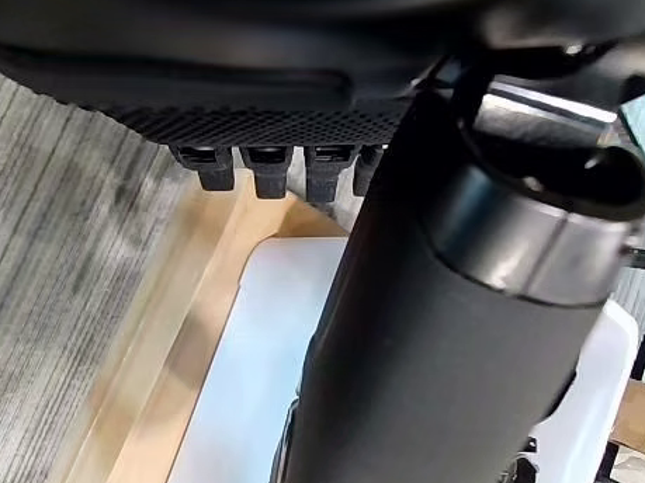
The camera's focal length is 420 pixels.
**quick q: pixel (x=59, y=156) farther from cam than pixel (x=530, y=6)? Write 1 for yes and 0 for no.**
1

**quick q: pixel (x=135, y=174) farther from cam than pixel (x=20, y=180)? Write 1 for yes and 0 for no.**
1

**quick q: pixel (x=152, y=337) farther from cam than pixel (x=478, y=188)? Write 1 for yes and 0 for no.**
1

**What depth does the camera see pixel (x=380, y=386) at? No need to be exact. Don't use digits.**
seventy-five millimetres

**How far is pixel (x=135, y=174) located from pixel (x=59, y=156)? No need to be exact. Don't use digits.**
ninety-one millimetres

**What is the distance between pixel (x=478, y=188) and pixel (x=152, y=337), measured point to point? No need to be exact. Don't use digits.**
five hundred seventeen millimetres

